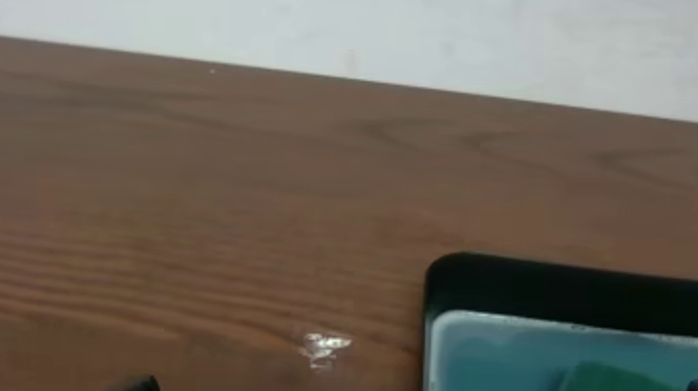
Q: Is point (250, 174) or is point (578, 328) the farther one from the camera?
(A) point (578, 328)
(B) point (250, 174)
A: (B)
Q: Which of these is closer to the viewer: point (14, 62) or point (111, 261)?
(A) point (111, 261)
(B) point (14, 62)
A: (A)
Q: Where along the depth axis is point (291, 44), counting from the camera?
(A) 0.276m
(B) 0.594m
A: (B)
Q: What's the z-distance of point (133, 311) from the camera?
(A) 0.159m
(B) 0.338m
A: (B)
